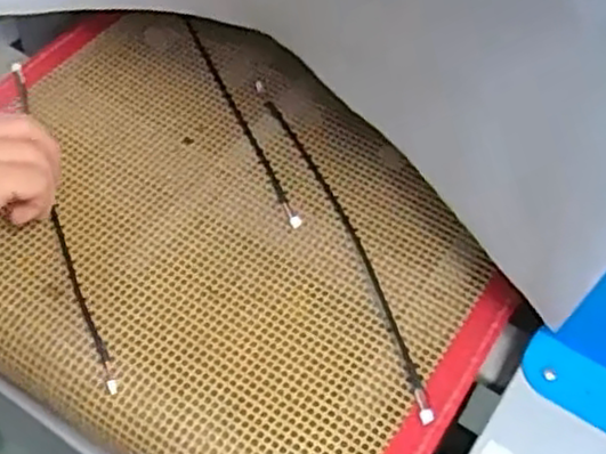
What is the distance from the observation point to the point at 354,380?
1.522ft

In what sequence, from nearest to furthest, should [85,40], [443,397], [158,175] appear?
1. [443,397]
2. [158,175]
3. [85,40]

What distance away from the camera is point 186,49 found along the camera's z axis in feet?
2.034

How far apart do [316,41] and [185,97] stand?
0.129 metres

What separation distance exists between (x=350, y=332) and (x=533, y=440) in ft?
0.383

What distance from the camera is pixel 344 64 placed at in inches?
19.72

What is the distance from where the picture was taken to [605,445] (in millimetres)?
432

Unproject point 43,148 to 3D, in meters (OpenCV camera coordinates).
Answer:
(-0.159, -0.048, 0.493)

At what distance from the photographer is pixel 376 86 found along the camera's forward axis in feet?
1.638

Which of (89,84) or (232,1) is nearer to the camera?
(232,1)

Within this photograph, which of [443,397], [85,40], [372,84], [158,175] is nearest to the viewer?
[443,397]

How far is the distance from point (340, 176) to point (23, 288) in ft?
0.719

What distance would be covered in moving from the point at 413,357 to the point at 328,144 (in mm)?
173

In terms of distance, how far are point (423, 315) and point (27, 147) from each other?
0.259 m

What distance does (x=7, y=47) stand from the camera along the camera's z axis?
0.630m

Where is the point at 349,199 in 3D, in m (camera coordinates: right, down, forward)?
(0.031, -0.019, 0.544)

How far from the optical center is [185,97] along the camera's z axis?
23.24 inches

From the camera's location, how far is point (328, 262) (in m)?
0.507

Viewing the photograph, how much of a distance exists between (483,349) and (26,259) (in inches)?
10.98

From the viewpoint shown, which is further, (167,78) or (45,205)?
(167,78)

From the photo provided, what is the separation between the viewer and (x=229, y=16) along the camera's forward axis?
0.558 meters

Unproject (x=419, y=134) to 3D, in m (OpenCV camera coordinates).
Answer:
(0.071, -0.057, 0.497)

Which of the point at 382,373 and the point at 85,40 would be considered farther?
the point at 85,40
